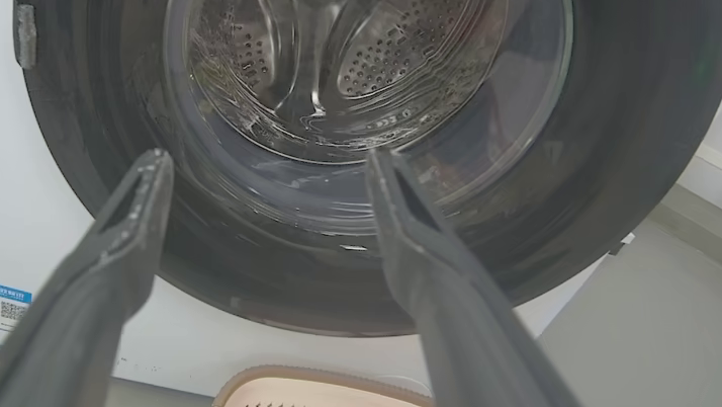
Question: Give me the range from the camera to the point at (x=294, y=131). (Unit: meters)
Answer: It's about 0.460m away.

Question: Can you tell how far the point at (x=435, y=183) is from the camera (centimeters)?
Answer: 46.3cm or so.

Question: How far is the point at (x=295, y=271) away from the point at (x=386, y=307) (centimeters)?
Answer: They're about 8.8cm apart.

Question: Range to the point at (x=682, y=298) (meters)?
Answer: About 1.330m.

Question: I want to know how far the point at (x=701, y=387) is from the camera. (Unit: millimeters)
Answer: I'd say 1087mm.

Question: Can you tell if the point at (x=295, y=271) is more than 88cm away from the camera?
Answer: no

